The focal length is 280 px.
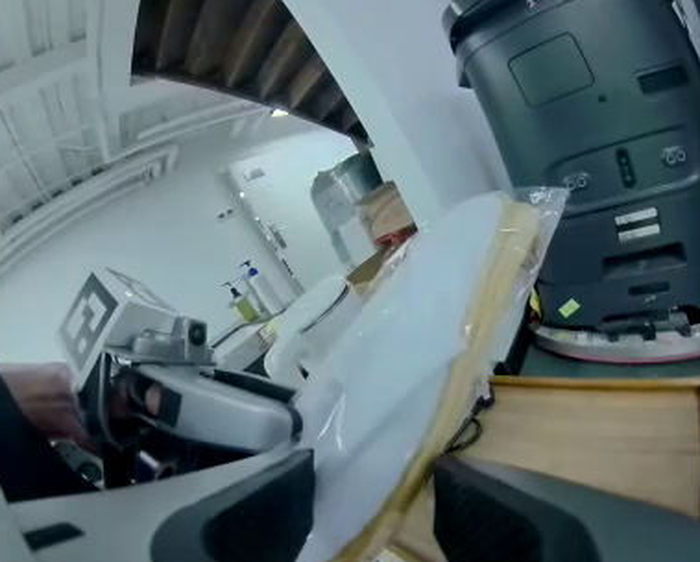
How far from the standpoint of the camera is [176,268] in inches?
111.22

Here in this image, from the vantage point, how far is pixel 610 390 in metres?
0.24

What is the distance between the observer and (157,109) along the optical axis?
2.18 meters

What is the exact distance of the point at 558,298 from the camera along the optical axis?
66.3 cm

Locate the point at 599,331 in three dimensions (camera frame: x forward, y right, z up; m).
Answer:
(0.593, 0.690, -0.120)

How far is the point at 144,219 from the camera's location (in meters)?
2.76

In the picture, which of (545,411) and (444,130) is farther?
(444,130)

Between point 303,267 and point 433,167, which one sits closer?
point 433,167

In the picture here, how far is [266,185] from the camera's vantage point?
360.0cm

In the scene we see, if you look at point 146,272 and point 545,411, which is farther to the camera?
point 146,272

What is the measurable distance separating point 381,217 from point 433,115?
684 millimetres

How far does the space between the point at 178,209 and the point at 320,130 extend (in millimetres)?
2402

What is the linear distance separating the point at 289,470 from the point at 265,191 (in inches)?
151.88

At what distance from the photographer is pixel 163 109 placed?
222.9cm

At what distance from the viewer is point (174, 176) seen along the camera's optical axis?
9.837ft

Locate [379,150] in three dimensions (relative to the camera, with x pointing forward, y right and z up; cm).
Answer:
(70.3, 7.1, 33.9)

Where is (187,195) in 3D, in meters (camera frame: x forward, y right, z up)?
(3.052, -1.879, 1.026)

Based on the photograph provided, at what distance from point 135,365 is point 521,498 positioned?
20.7 cm

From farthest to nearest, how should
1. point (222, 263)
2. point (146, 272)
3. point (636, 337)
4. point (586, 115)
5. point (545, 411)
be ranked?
point (222, 263) > point (146, 272) > point (636, 337) > point (586, 115) > point (545, 411)

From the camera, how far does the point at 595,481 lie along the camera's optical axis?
17.4 centimetres

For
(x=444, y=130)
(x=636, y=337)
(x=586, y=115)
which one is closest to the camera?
(x=586, y=115)

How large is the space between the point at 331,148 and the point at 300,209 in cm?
122.0

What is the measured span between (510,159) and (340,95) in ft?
6.86
